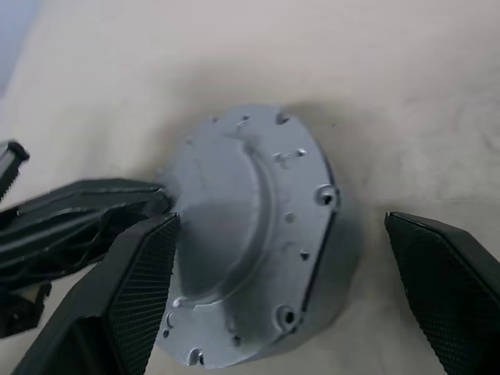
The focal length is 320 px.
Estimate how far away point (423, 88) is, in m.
0.115
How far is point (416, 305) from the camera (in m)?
0.081
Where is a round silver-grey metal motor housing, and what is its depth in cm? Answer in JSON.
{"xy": [268, 249], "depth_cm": 9.1}
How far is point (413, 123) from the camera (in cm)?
11.3
